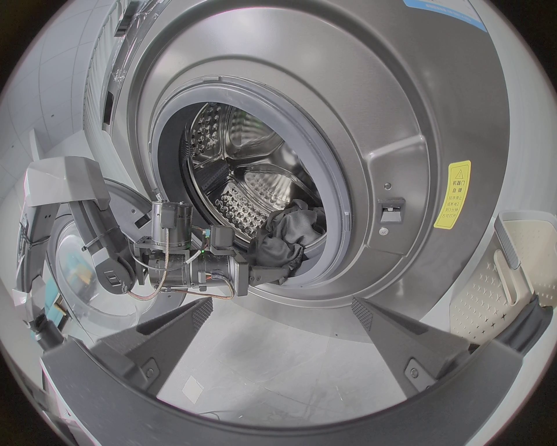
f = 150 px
distance camera to point (240, 215) (centimeters): 51.6
point (298, 116) depth value (centimeters): 8.9
point (397, 156) camera distance (centimeters): 8.0
